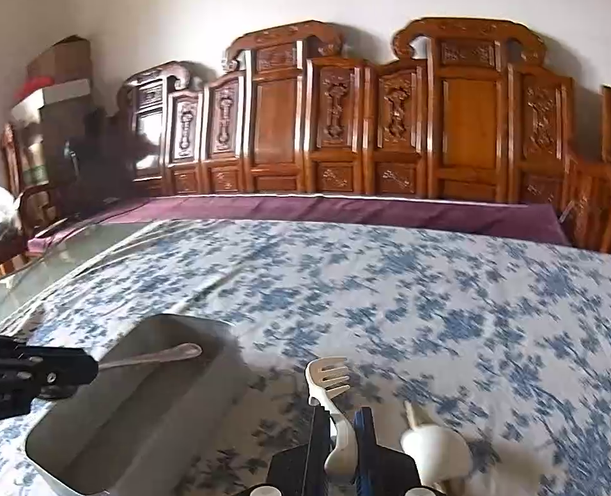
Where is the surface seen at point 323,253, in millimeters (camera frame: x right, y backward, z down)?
(28, -623, 9)

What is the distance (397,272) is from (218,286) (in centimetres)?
25.4

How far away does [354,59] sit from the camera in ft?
4.291

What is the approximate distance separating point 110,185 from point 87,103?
522mm

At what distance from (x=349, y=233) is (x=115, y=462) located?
523 millimetres

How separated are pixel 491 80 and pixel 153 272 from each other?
114.9 centimetres

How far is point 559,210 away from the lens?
1.057 m

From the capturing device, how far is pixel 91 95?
6.268 feet

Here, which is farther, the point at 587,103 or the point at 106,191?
the point at 106,191

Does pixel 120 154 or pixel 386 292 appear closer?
pixel 386 292

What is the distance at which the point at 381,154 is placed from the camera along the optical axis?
1319mm

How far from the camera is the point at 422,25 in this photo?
116.5cm

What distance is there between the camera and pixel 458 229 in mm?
964

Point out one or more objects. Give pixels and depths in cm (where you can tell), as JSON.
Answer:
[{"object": "white fork", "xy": [328, 388]}, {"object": "grey bin", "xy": [191, 398], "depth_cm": 27.4}]

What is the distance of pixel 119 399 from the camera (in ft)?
1.122

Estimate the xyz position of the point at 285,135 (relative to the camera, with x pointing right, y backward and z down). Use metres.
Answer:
(-0.081, -1.469, -0.436)

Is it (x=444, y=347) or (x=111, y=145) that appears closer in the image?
(x=444, y=347)

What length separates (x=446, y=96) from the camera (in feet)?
3.915
